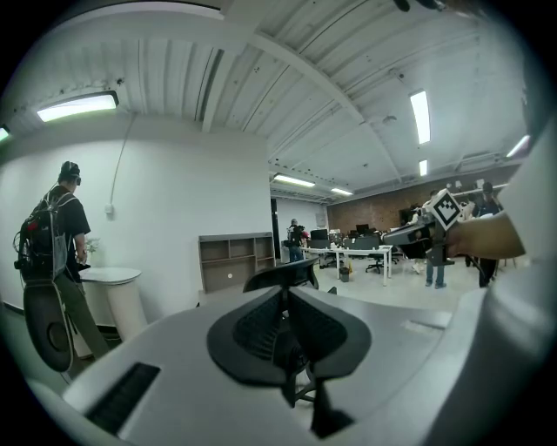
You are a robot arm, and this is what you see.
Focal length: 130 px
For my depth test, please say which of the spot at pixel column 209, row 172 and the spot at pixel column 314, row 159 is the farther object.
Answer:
the spot at pixel column 314, row 159
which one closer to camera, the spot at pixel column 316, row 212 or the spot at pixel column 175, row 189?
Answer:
the spot at pixel column 175, row 189
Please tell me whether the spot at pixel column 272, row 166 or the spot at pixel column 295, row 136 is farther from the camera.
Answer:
the spot at pixel column 272, row 166
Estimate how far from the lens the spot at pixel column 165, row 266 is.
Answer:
about 1.11 m
